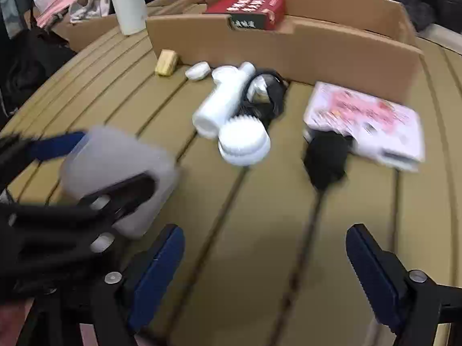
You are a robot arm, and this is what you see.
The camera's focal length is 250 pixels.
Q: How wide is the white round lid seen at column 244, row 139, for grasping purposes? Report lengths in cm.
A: The white round lid seen at column 244, row 139 measures 3.9cm across.
